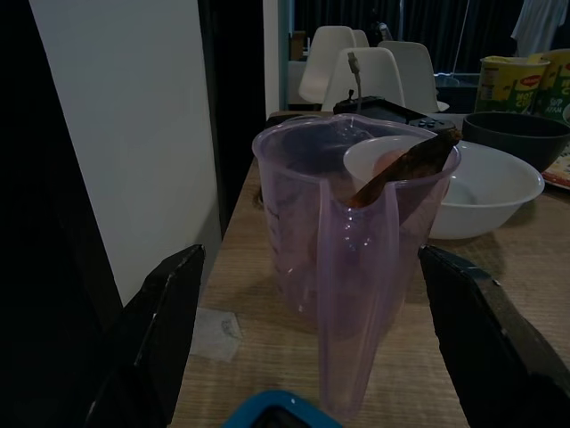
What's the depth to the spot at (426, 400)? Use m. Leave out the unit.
0.175
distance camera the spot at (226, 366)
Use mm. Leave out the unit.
196
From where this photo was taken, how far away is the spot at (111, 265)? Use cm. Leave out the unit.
29.8
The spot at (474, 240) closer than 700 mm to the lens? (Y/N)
Y.
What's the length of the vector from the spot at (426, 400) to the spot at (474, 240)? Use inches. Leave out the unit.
6.5
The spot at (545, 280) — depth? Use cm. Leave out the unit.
25.0
